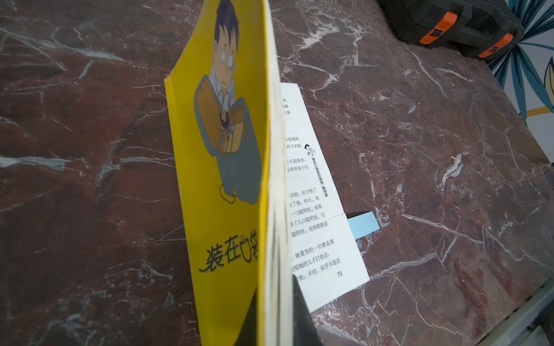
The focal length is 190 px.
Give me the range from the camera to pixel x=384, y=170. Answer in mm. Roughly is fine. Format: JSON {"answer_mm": 253}
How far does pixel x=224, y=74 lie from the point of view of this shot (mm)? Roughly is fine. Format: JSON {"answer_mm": 119}
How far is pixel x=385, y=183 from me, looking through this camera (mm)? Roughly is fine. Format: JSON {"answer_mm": 246}
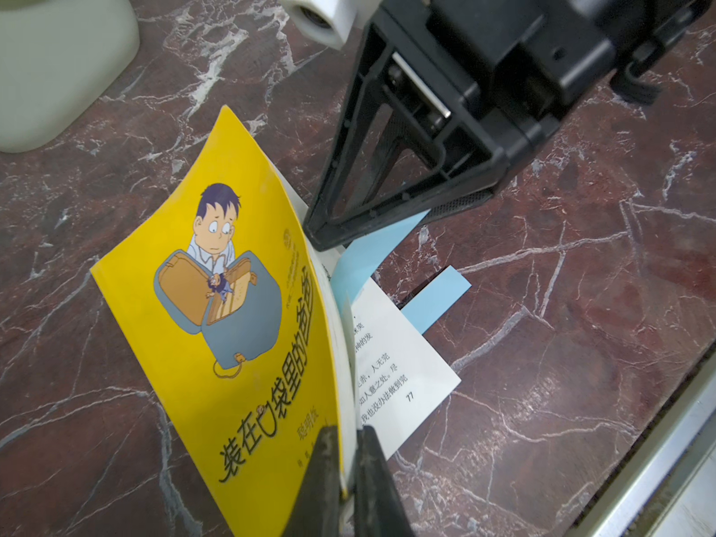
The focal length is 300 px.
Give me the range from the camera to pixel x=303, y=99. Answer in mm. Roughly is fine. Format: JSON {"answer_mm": 269}
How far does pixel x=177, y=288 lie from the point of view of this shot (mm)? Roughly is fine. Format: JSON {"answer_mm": 199}
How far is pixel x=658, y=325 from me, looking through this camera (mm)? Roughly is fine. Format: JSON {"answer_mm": 209}
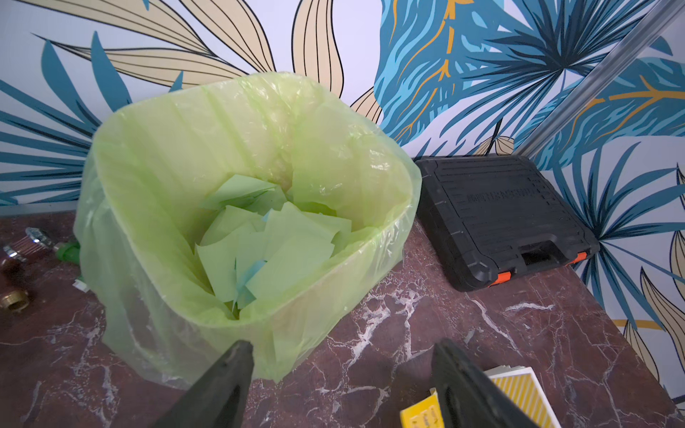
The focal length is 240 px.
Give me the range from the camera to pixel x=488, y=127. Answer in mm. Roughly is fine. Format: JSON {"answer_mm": 598}
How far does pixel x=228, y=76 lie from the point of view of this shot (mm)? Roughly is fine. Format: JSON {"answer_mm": 339}
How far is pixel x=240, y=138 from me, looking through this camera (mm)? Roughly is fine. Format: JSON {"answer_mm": 274}
